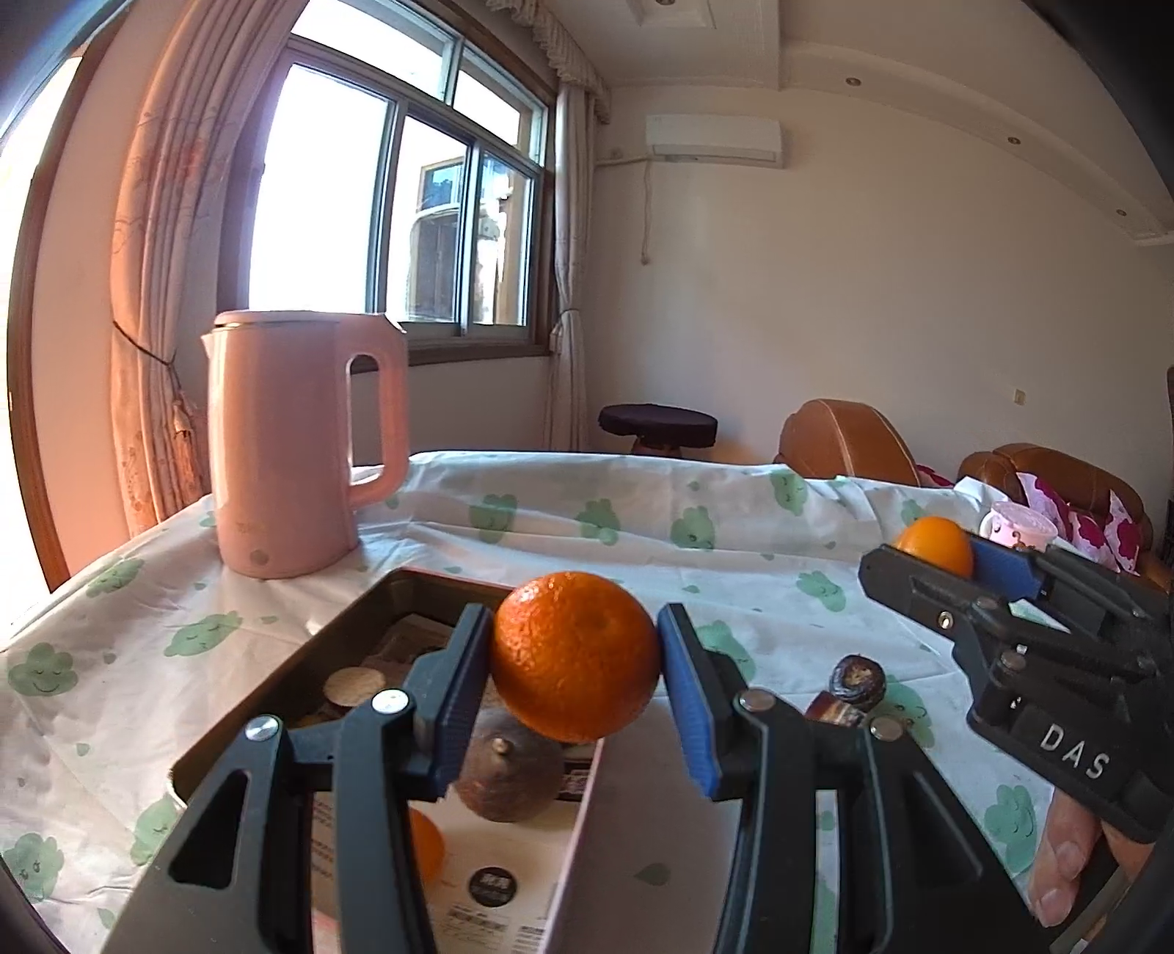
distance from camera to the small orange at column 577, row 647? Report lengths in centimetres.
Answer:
10.0 centimeters.
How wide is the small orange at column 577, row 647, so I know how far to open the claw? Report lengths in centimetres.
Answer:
4.2 centimeters.
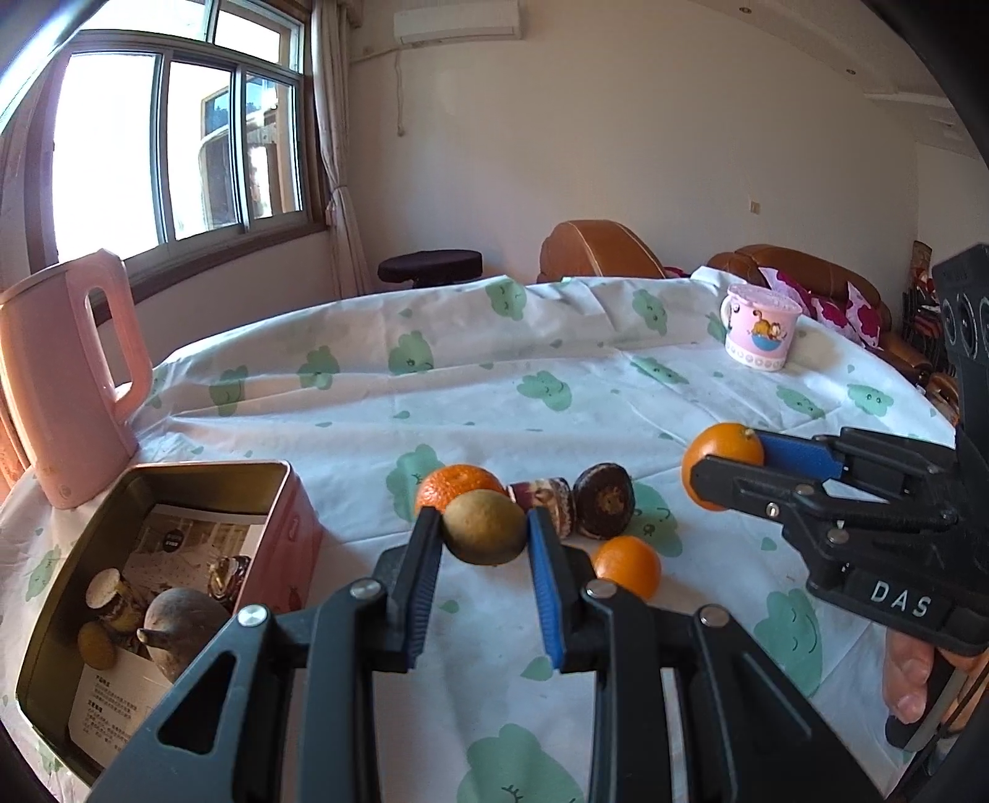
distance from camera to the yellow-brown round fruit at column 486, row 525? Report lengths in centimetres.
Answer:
10.7 centimeters.
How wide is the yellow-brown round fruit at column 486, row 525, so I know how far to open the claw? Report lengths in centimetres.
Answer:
2.4 centimeters.
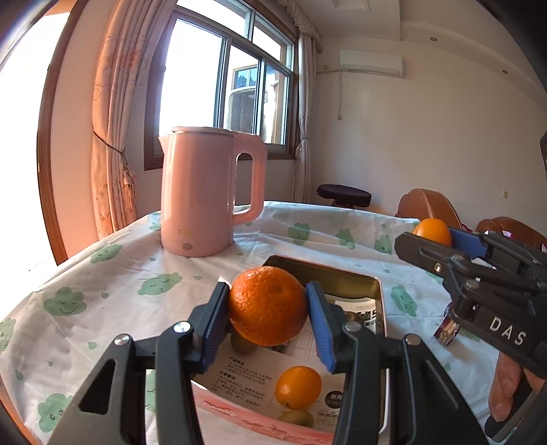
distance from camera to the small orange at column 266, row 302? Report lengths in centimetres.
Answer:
10.0 centimeters.
